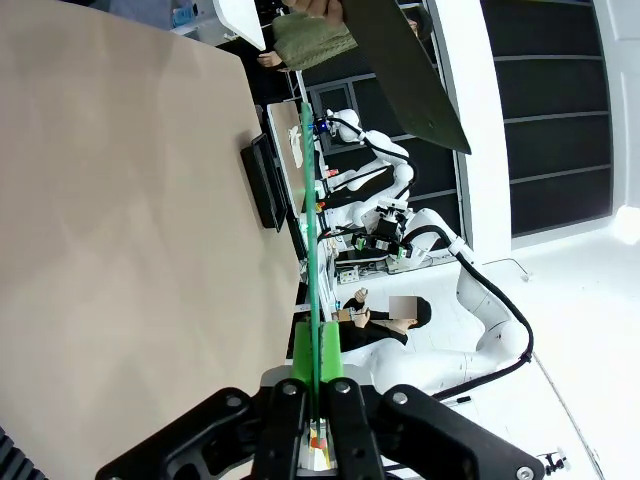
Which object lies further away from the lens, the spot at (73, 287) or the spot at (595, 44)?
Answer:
spot at (595, 44)
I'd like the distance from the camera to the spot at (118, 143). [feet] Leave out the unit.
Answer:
0.9
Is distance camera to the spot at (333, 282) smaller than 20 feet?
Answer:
Yes.
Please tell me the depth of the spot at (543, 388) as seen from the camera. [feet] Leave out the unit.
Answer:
8.7
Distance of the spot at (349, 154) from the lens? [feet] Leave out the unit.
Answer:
15.2
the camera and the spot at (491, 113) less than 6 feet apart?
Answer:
No.
